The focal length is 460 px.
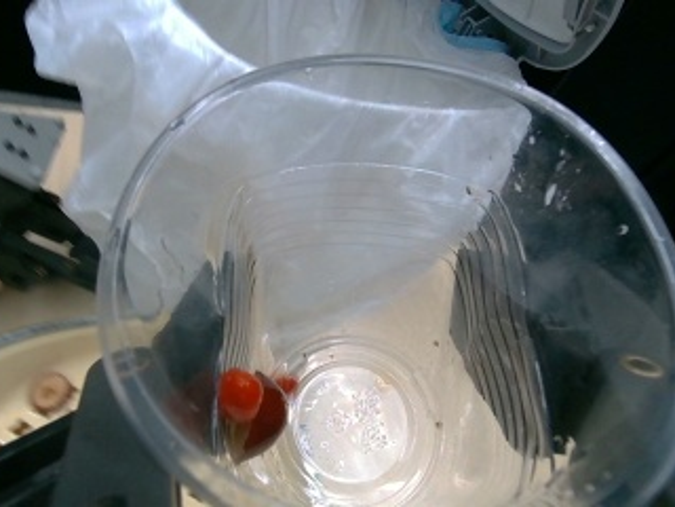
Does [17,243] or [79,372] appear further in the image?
[17,243]

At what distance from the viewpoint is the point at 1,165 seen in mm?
216

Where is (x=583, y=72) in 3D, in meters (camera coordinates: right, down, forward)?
(0.624, -0.460, 1.194)

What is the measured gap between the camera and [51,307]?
323mm

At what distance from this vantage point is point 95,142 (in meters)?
0.219

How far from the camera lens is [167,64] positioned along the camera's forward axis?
0.553ft

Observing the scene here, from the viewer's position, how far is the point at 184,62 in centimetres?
16.7

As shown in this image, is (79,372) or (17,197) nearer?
(79,372)

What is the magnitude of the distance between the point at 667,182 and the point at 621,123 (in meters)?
0.292

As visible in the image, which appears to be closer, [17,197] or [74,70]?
[74,70]

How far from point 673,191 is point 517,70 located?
1.610 meters

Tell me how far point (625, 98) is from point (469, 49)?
124.6 centimetres

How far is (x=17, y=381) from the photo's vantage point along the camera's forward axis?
18.5cm

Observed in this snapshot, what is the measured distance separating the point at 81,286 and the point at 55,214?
0.170ft

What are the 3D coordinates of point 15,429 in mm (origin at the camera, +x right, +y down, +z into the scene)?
(-133, 73, 182)

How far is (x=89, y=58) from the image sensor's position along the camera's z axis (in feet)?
0.583

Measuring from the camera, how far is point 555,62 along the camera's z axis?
251 millimetres
